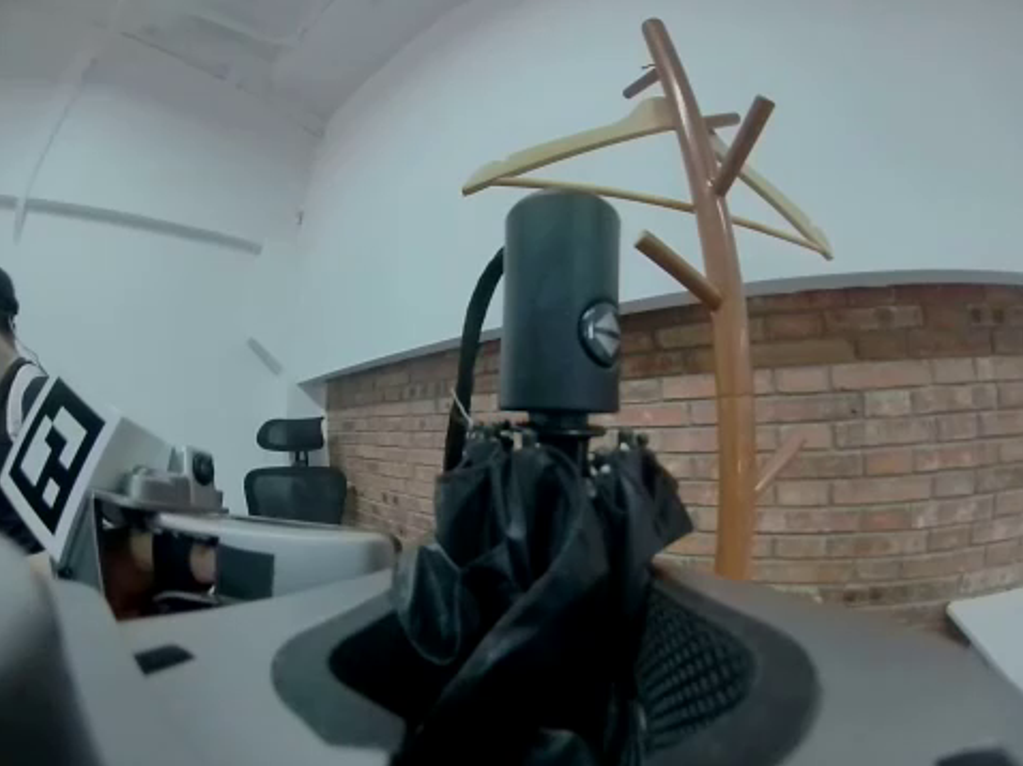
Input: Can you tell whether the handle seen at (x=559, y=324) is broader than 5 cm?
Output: No.
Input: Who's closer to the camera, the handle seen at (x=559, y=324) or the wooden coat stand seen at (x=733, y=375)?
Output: The handle.
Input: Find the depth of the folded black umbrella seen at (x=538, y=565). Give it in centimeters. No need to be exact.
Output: Approx. 8 cm.
